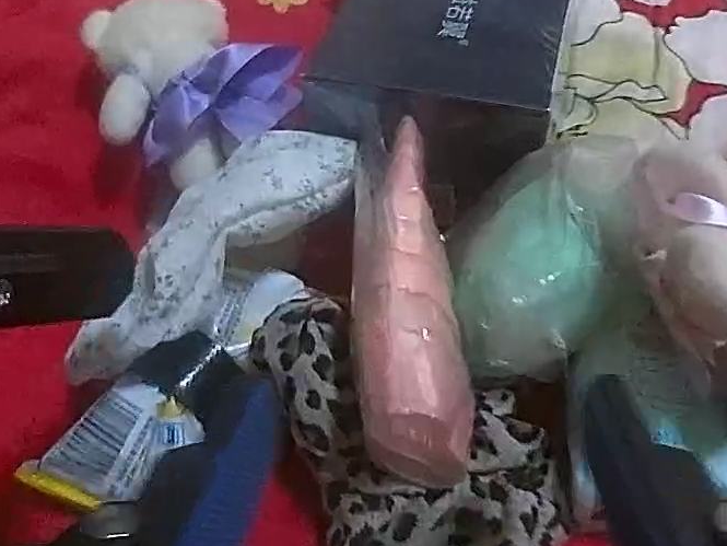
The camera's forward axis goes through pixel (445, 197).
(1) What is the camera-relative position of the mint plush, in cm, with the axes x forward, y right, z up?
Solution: (16.3, 2.5, -1.3)
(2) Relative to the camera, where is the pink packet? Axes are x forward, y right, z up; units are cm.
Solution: (14.8, -0.5, -1.9)
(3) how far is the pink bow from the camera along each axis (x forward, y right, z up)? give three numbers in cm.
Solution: (14.3, 6.2, 0.0)
